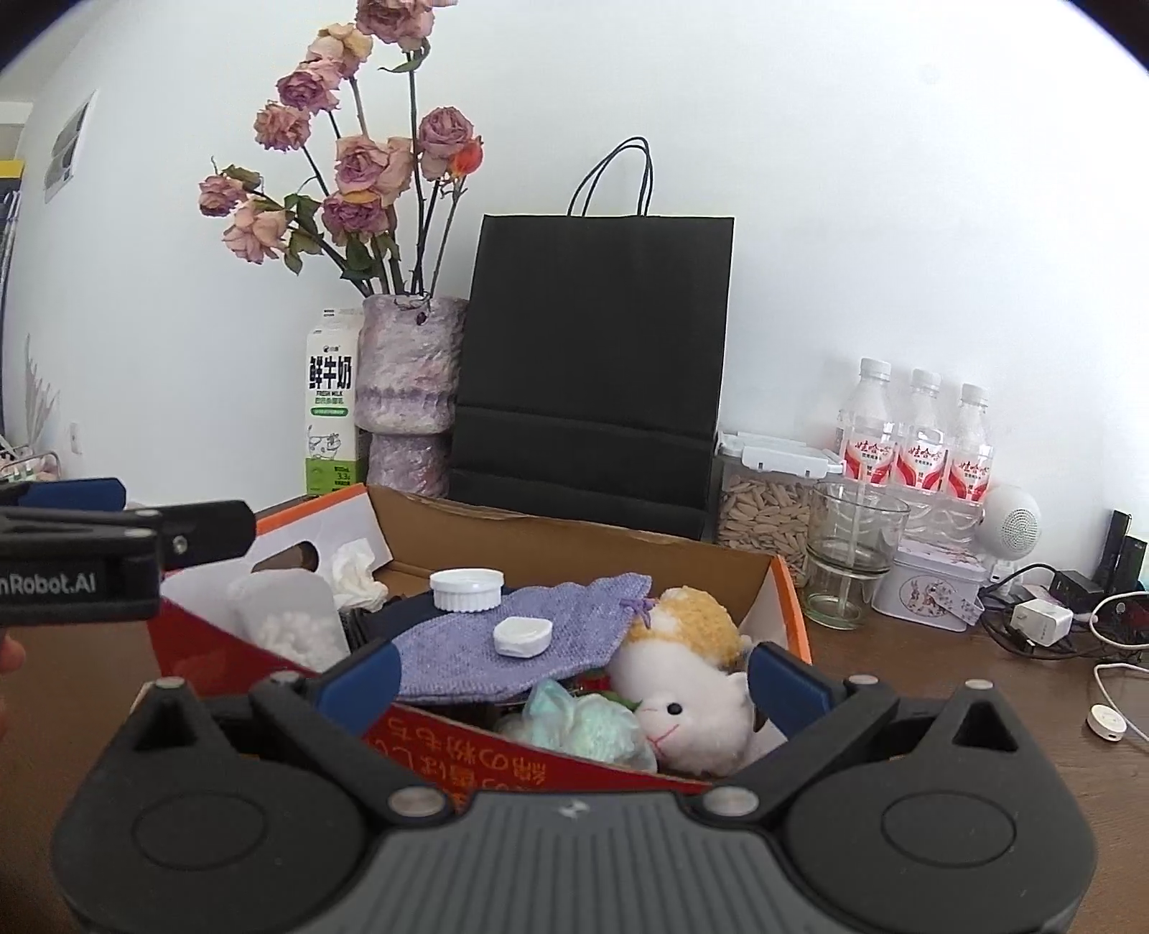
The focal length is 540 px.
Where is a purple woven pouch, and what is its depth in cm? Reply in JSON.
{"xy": [455, 661], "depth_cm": 24.0}
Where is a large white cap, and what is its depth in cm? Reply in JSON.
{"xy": [467, 590], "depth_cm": 27.6}
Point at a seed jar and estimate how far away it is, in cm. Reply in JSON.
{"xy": [765, 511], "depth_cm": 45.9}
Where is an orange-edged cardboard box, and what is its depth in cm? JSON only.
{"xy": [575, 550], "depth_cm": 37.9}
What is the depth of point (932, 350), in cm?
46.8
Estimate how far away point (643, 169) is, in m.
0.506
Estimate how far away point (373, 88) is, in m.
0.549
